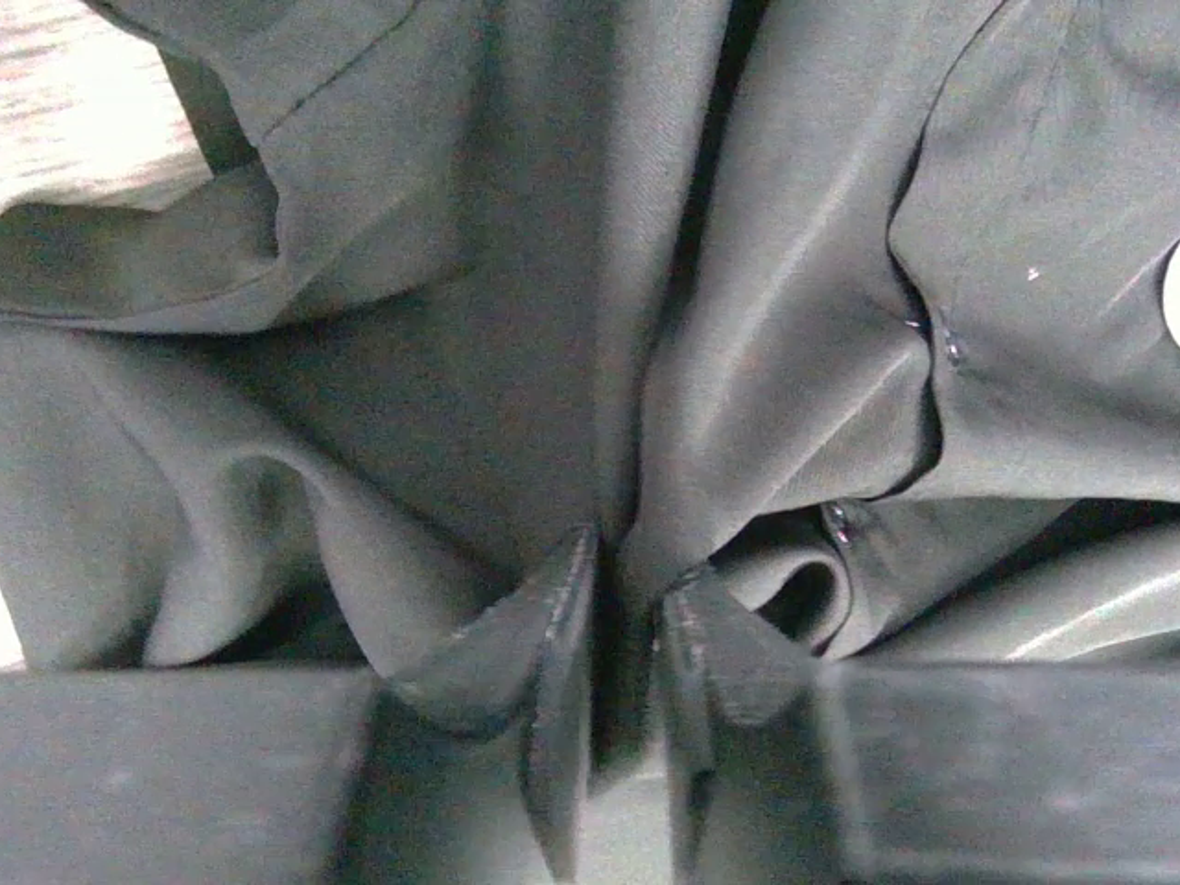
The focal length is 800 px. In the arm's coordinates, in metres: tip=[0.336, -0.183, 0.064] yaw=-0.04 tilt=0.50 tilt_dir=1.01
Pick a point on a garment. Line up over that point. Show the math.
Garment: at (504, 314)
Spot straight below the gripper: (620, 542)
Error right in the picture ≈ -0.015 m
Error up in the picture ≈ 0.034 m
Picture right, in the arm's axes = (cos(yaw), sin(yaw)) = (cos(-0.04), sin(-0.04)) = (0.999, -0.040)
Picture up, in the arm's axes = (-sin(yaw), cos(yaw)) = (0.040, 0.999)
Move = error right × picture right + error up × picture up = -0.015 × (0.999, -0.040) + 0.034 × (0.040, 0.999) = (-0.014, 0.035) m
Goal = tip + move = (0.336, -0.183) + (-0.014, 0.035) = (0.322, -0.148) m
Distance to move = √((-0.014)² + 0.035²) = 0.038 m
Lined up before moving (within 0.02 m)? 0.038 ≥ 0.02, so no
